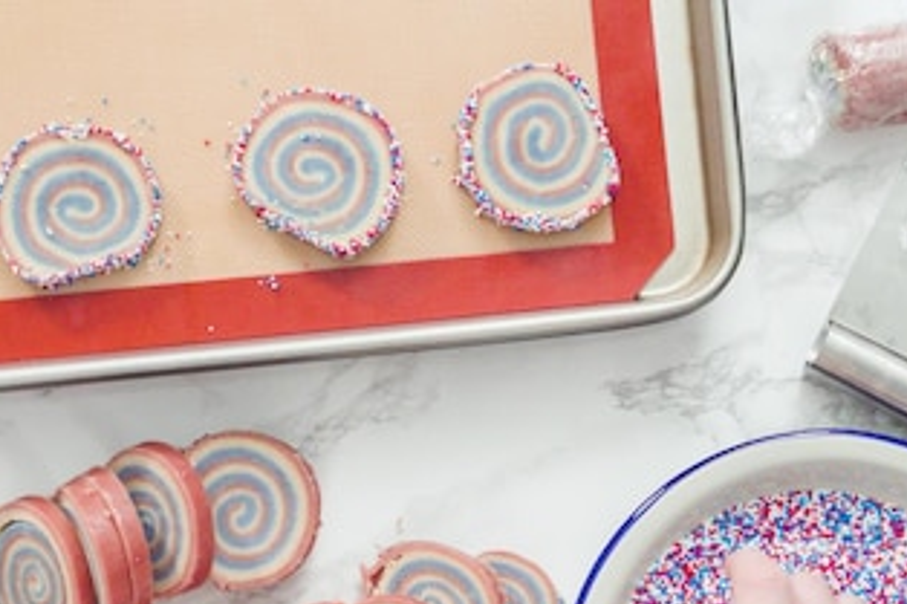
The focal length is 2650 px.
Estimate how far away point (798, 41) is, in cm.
108.6
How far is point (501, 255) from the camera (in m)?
1.054
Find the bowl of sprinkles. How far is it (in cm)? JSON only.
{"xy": [894, 570], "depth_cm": 106.7}
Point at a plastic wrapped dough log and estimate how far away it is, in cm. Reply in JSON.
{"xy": [891, 73], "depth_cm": 104.8}
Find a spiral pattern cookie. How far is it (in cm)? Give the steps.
Position in the image: (322, 169)
Edges: (249, 122), (394, 218)
Size in pixels = √((394 − 249)² + (218 − 122)²) = 174 px
Physical size ≈ 6.8 cm
Distance = focal length × physical size / size in pixels = 2650 × 6.8 / 174 = 103.6 cm
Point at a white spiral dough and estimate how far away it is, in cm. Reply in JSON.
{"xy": [73, 203], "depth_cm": 104.1}
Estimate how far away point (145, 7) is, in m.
1.044
